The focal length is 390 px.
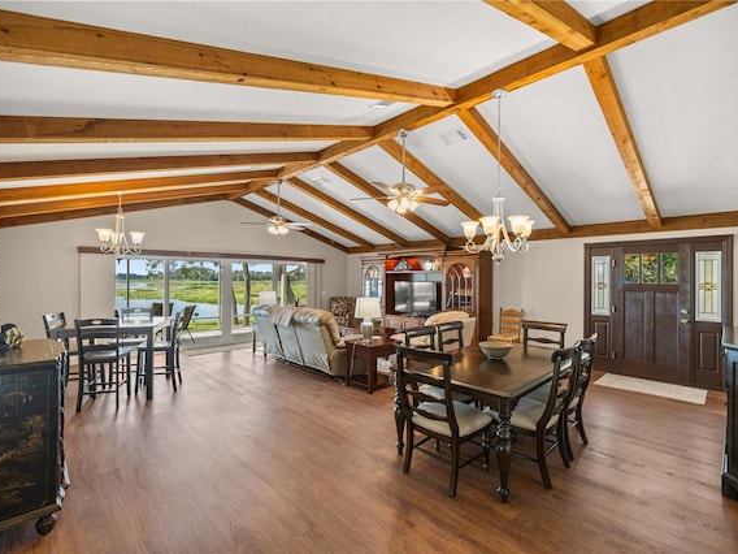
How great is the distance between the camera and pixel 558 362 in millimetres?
2572

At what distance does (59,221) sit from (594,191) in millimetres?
8482

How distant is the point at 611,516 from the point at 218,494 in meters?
2.50

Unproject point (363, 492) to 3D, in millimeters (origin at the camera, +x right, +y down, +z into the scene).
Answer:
(-39, 1465, 2648)

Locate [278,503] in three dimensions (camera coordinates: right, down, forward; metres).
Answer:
(-0.58, 1.46, 2.52)

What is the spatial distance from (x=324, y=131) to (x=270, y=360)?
4.04 meters

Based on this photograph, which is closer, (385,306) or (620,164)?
(620,164)

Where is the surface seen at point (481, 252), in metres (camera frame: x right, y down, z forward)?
(2.09, -0.45, 7.16)

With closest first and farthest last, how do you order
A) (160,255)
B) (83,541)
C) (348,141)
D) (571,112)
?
(83,541)
(571,112)
(348,141)
(160,255)

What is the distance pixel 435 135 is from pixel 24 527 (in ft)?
16.3

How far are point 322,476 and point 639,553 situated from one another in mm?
1960

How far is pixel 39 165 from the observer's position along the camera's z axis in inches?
156

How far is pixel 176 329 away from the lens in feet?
17.1

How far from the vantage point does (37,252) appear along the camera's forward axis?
21.5 ft

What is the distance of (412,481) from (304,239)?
762 centimetres

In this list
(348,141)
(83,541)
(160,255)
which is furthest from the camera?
(160,255)

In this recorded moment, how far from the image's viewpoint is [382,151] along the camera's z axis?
18.0 feet

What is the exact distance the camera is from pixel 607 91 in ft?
10.7

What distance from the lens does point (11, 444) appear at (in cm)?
211

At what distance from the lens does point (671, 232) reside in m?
5.43

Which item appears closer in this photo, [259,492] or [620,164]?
[259,492]

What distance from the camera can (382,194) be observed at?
693cm

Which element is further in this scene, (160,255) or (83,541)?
(160,255)
